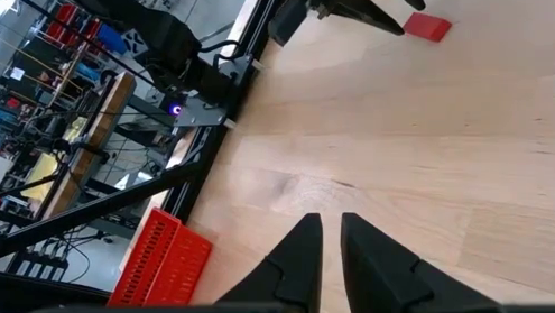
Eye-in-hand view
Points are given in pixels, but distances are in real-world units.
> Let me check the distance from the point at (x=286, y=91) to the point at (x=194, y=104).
approximately 23.2 centimeters
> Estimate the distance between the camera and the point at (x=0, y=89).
approximately 386.8 centimeters
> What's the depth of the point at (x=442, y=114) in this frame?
approximately 28.7 centimeters
